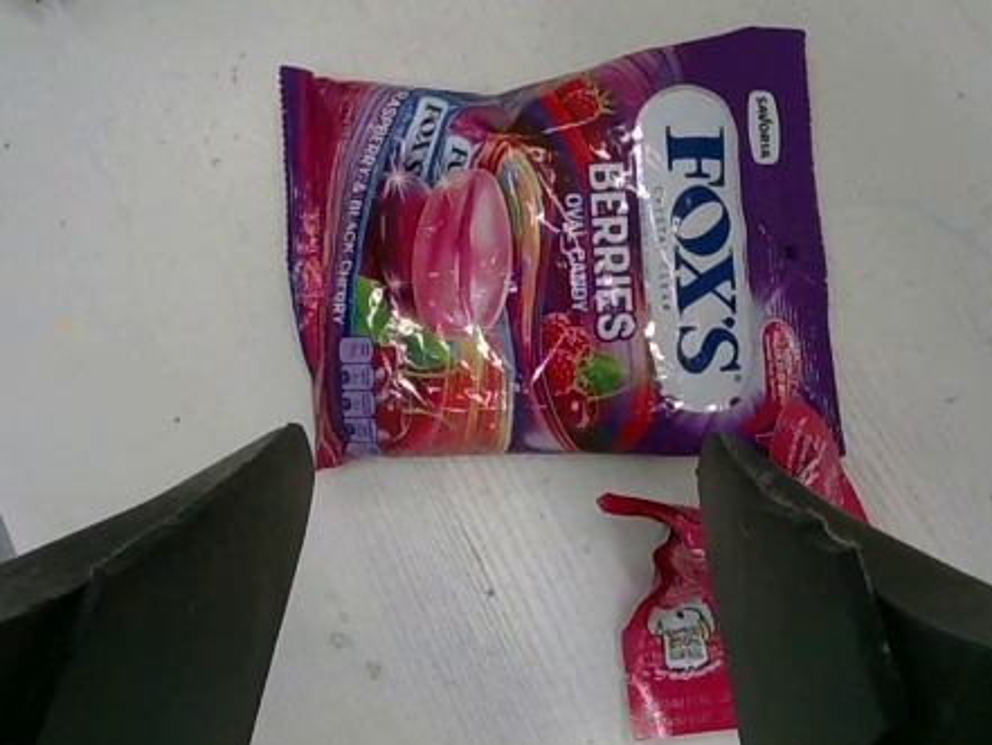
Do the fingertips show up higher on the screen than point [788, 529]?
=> Yes.
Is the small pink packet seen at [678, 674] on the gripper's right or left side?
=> Measured against the claw, the small pink packet seen at [678, 674] lies right.
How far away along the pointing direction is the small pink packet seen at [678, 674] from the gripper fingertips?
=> Looking down the gripper's axis, the fingertips are behind the small pink packet seen at [678, 674] by 0.016 metres.
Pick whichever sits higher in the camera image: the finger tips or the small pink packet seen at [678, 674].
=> The finger tips are higher in the camera image.
